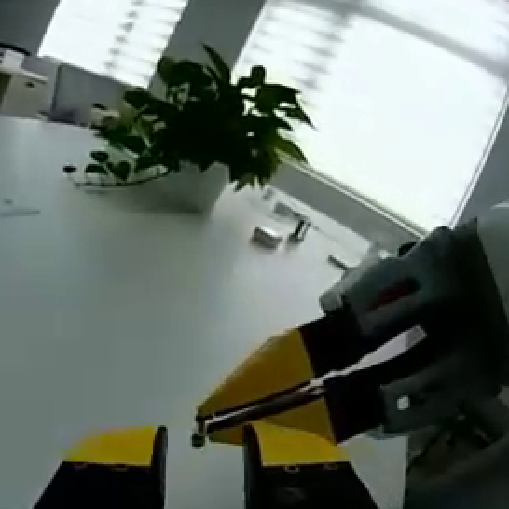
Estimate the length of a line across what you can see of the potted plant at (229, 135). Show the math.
Actual size ≈ 40.3 cm
Endpoints: (124, 106), (302, 155)
Size in pixels = √((302 - 124)² + (155 - 106)²) = 185 px
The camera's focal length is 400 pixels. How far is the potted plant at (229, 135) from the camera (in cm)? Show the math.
Distance = focal length · actual size / size in pixels = 400 · 40.3 / 185 = 87.1 cm
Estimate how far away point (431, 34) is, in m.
1.915
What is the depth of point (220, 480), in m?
0.255
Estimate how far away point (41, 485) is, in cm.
19.3
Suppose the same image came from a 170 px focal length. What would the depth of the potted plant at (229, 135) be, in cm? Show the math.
Distance = focal length · actual size / size in pixels = 170 · 40.3 / 185 = 37.0 cm
